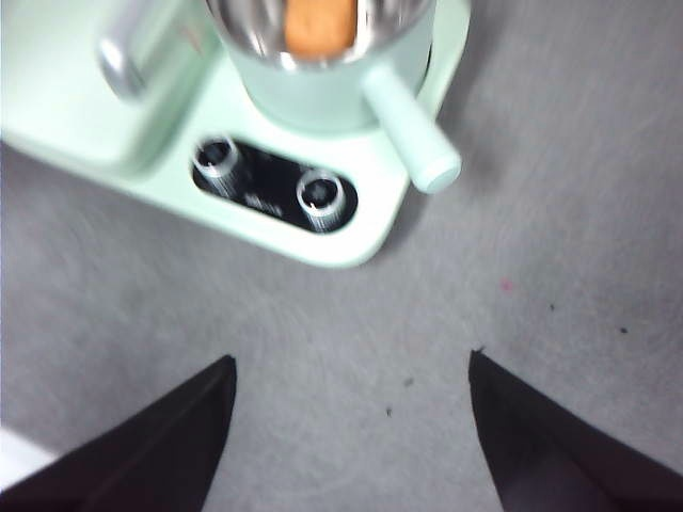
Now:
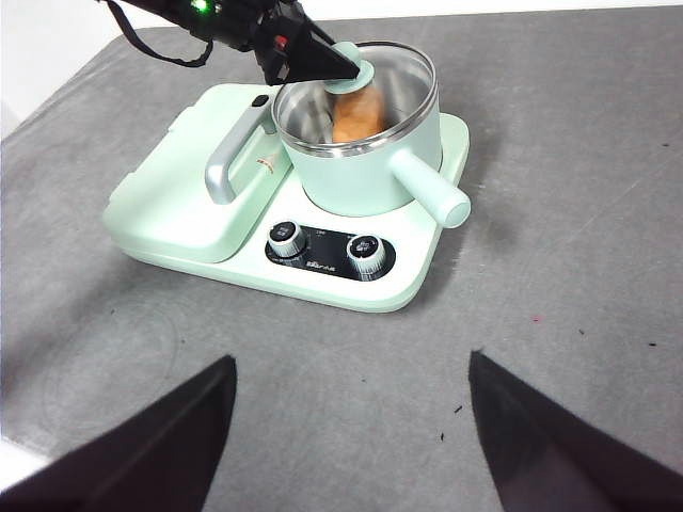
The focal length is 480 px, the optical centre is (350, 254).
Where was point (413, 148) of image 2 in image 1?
[395, 63]
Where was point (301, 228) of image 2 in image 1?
[239, 149]
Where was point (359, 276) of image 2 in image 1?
[312, 227]
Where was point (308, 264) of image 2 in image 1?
[249, 199]
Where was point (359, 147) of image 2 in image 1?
[323, 63]
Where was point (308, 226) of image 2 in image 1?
[249, 145]
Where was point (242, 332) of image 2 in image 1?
[166, 262]
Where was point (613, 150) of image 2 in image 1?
[635, 69]
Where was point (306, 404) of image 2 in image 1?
[242, 361]
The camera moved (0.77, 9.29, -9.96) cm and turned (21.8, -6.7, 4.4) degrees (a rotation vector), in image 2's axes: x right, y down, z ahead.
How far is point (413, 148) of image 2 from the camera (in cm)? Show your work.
In image 1: (395, 63)
Lens distortion: small
Without the rotation = (395, 63) rotated by (-21.8, 6.7, -4.4) degrees = (440, 249)
Shift in y = 249 - 148 = 101 px
Pixels from centre = 249 - 254 = -5 px
Depth = (focal length * move down - pixels from centre * move ahead) / shift = (480 * 9.29 - (-5) * (-9.96)) / 101 = (4459.2 - 49.8) / 101 = 4409.4 / 101 = 43.7 cm
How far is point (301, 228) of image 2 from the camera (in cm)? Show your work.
In image 1: (239, 149)
Lens distortion: small
Without the rotation = (239, 149) rotated by (-21.8, 6.7, -4.4) degrees = (297, 341)
Shift in y = 341 - 228 = 113 px
Pixels from centre = 341 - 254 = 87 px
Depth = (focal length * move down - pixels from centre * move ahead) / shift = (480 * 9.29 - 87 * (-9.96)) / 113 = (4459.2 - (-866.52)) / 113 = 5325.72 / 113 = 47.1 cm
